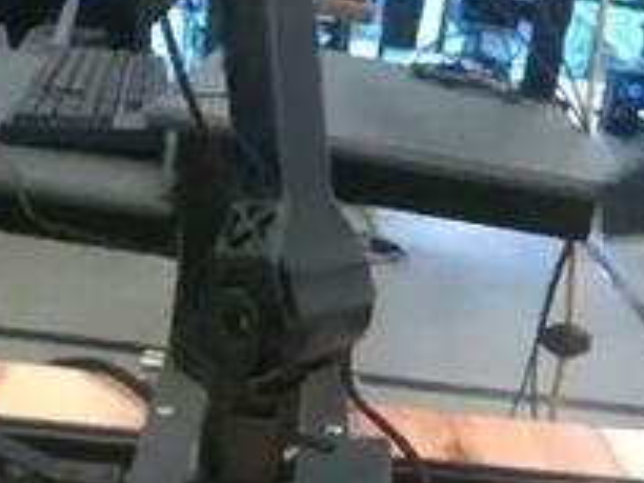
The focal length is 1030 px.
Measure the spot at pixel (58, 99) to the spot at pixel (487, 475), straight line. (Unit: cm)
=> About 68.4 cm, straight-line.
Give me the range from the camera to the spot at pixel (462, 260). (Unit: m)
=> It's about 3.826 m away.
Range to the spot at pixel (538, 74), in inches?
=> About 53.9 in from the camera.
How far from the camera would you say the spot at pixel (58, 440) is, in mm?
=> 613 mm, roughly.
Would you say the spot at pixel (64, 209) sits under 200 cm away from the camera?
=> yes
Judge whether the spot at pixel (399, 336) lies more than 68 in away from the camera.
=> yes
